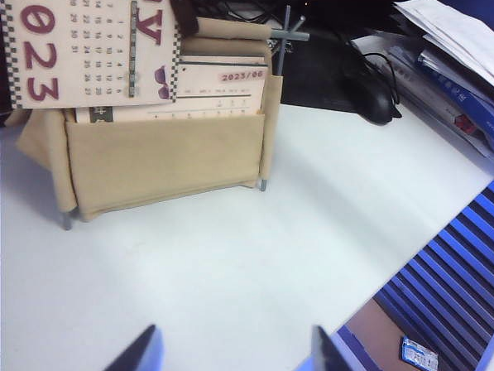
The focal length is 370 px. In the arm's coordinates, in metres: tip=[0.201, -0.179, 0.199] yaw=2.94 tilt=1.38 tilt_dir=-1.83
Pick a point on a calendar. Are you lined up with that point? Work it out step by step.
Calendar: pixel (190, 107)
Going straight down, the gripper lands: below the picture
Gap right in the picture ≈ -0.041 m
Gap up in the picture ≈ 0.239 m
Picture right, in the arm's axes = (cos(yaw), sin(yaw)) = (cos(2.94), sin(2.94)) = (-0.980, 0.200)
Picture up, in the arm's axes = (-sin(yaw), cos(yaw)) = (-0.200, -0.980)
Move = gap right · picture right + gap up · picture up = -0.041 · (-0.980, 0.200) + 0.239 · (-0.200, -0.980) = (-0.008, -0.242) m
Target = tip + move = (0.201, -0.179) + (-0.008, -0.242) = (0.193, -0.421) m
Distance to move = √((-0.008)² + (-0.242)²) = 0.242 m
Lined up (within 0.02 m)? 0.242 ≥ 0.02, so no
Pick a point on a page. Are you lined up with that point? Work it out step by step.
Page: pixel (92, 39)
Going straight down, the gripper lands: below the picture
Gap right in the picture ≈ -0.106 m
Gap up in the picture ≈ 0.197 m
Picture right, in the arm's axes = (cos(yaw), sin(yaw)) = (cos(2.94), sin(2.94)) = (-0.980, 0.200)
Picture up, in the arm's axes = (-sin(yaw), cos(yaw)) = (-0.200, -0.980)
Move = gap right · picture right + gap up · picture up = -0.106 · (-0.980, 0.200) + 0.197 · (-0.200, -0.980) = (0.064, -0.214) m
Target = tip + move = (0.201, -0.179) + (0.064, -0.214) = (0.265, -0.393) m
Distance to move = √(0.064² + (-0.214)²) = 0.223 m
Lined up (within 0.02 m)? 0.223 ≥ 0.02, so no
